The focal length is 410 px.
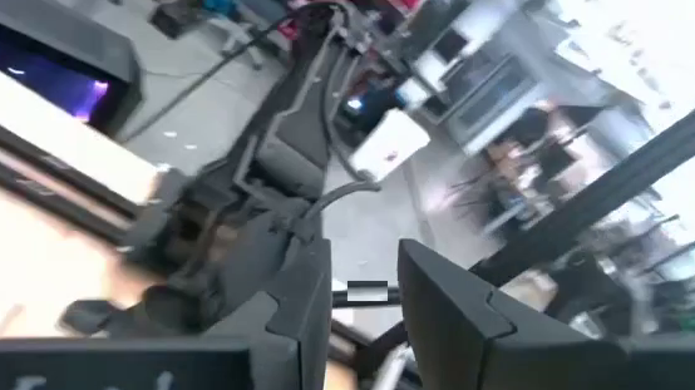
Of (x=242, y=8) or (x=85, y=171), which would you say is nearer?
(x=85, y=171)

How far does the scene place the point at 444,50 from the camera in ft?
12.200

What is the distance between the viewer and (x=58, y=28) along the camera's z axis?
100.2 cm

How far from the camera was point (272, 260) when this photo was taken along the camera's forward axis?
26.5 cm

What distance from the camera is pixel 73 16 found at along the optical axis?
1.079 meters

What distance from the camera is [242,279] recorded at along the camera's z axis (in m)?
0.256

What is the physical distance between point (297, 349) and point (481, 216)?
5.428 meters

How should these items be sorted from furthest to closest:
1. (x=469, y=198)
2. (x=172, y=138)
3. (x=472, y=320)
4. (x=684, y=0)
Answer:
(x=469, y=198)
(x=684, y=0)
(x=172, y=138)
(x=472, y=320)

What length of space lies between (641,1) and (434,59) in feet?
6.873

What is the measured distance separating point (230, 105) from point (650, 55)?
394.7cm

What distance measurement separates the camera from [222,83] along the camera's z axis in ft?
10.253

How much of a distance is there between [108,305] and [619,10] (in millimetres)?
5095

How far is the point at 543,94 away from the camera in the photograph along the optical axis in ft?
15.296

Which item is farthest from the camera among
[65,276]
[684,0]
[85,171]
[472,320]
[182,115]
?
[684,0]

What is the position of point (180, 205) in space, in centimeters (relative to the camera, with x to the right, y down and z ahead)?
(-20.7, 1.2, 49.3)

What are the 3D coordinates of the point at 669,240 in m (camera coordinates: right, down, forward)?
(3.153, 0.441, 4.085)

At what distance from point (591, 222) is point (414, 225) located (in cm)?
338.8

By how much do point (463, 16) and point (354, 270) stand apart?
3379mm

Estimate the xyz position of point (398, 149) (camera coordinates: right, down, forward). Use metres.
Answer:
(0.452, -0.407, 3.672)

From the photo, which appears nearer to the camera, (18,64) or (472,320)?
(472,320)

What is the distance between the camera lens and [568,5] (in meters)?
4.332

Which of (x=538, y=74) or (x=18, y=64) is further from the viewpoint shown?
(x=538, y=74)

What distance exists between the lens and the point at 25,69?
95.6cm
